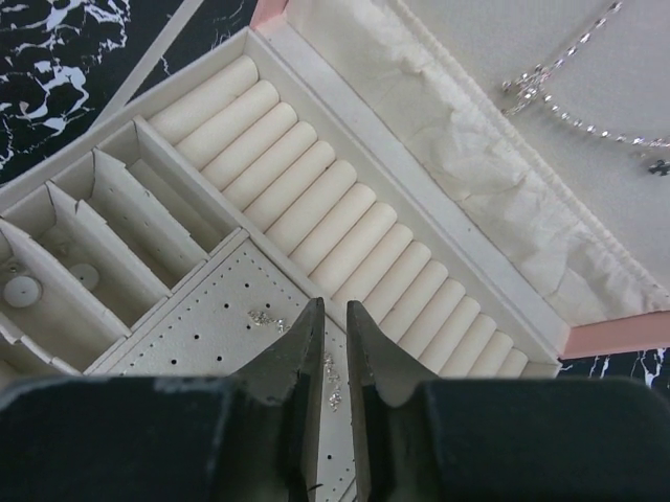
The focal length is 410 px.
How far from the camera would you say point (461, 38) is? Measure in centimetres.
15.8 centimetres.
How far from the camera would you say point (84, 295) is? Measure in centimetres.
14.7 centimetres.
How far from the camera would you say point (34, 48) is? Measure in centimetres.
22.6 centimetres.
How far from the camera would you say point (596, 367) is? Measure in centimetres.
33.2 centimetres.
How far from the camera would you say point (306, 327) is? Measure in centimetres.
11.3 centimetres.
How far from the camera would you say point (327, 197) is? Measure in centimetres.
19.9 centimetres.
